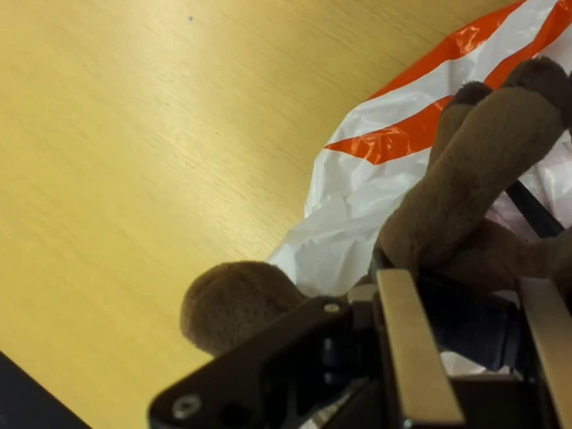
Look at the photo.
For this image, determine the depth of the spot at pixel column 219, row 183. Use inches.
16.6 inches
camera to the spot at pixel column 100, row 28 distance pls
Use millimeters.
423 millimeters
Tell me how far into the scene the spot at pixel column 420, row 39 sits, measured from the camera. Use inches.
11.7 inches
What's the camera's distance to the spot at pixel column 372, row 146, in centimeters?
30.1 centimeters
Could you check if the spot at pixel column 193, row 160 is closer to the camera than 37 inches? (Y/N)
Y
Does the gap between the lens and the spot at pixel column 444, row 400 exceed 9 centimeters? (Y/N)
N
